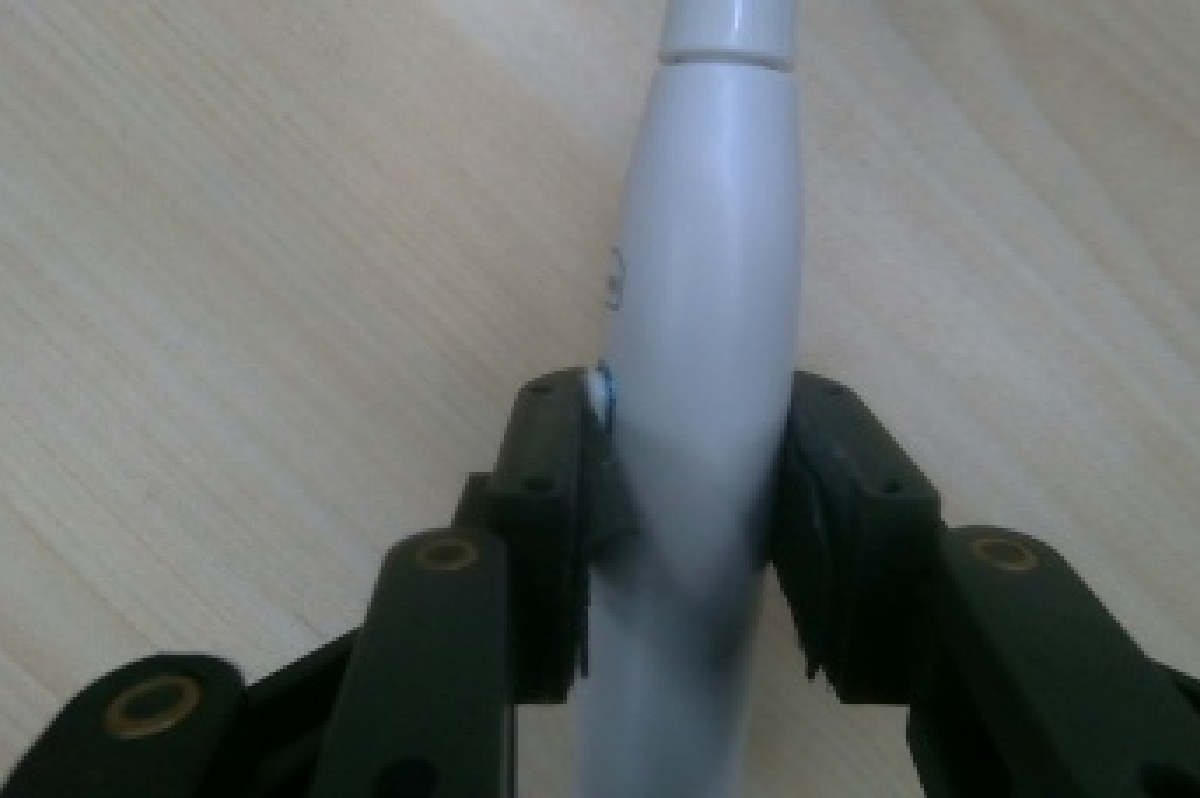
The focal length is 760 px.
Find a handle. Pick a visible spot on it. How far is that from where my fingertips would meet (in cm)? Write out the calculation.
Where the fingertips would meet: pixel (667, 422), depth: about 11.2 cm
Handle: pixel (715, 222), depth: about 8.1 cm
Ahead = object depth - fingertip depth = 8.1 - 11.2 = -3.1 cm
Right of the fingertips: about 0.3 cm
Down from the fingertips: about -2.3 cm
Straight-line distance = sqrt(ahead^2 + right^2 + down^2) = sqrt((-3.1)^2 + 0.3^2 + (-2.3)^2) = 3.9 cm
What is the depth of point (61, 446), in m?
0.14
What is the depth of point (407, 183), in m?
0.14
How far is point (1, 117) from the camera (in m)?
0.14
